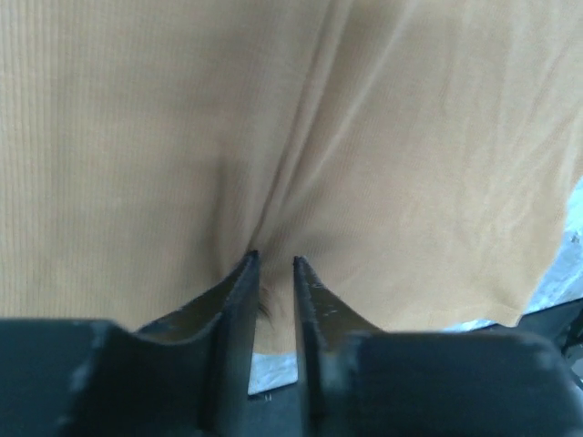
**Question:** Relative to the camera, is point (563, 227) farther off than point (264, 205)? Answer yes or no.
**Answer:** Yes

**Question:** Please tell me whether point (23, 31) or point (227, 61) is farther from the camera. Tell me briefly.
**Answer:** Farther: point (227, 61)

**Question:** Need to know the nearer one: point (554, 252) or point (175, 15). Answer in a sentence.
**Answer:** Pretty sure it's point (175, 15).

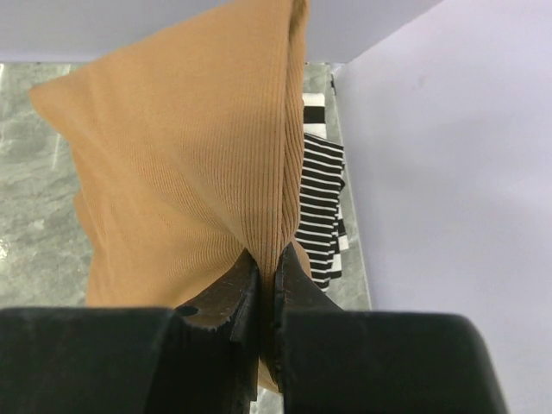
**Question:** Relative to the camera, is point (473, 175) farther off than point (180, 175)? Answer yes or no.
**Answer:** Yes

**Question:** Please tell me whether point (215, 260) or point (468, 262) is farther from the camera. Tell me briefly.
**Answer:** Farther: point (468, 262)

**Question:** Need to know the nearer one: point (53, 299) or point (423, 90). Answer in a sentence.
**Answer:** Pretty sure it's point (53, 299).

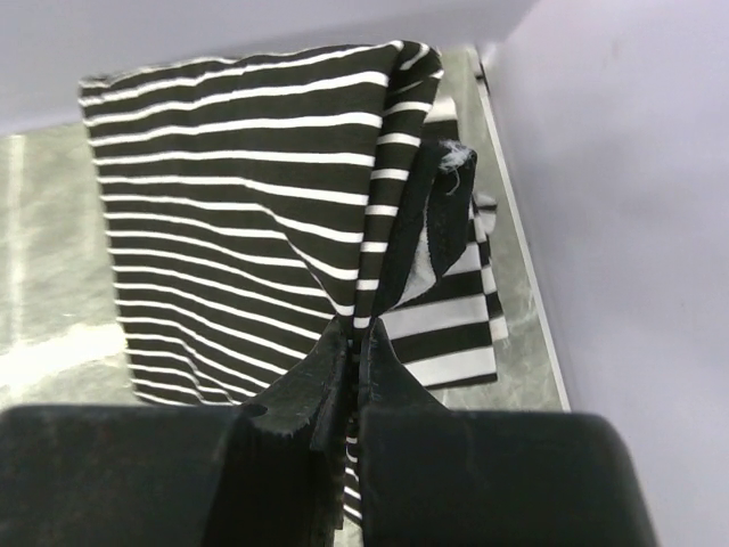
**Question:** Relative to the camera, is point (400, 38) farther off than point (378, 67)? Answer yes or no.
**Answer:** Yes

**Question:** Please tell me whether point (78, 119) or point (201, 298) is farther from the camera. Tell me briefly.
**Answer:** Farther: point (78, 119)

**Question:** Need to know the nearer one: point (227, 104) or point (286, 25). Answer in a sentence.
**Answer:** Pretty sure it's point (227, 104).

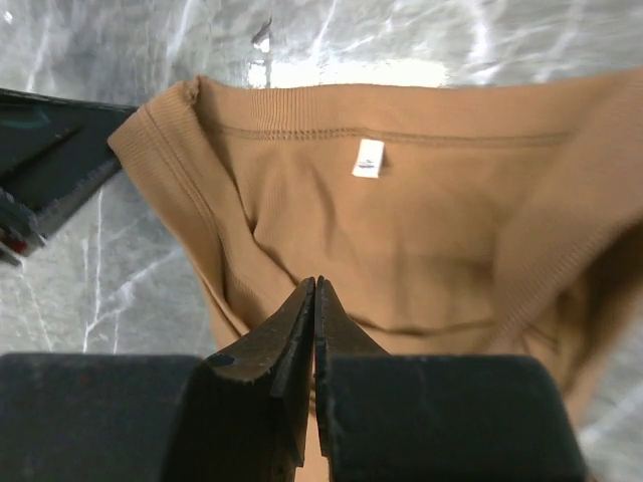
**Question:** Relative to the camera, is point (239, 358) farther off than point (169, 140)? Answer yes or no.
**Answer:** No

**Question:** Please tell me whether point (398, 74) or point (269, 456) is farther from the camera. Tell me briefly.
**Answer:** Farther: point (398, 74)

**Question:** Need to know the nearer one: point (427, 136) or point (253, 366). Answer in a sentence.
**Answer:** Pretty sure it's point (253, 366).

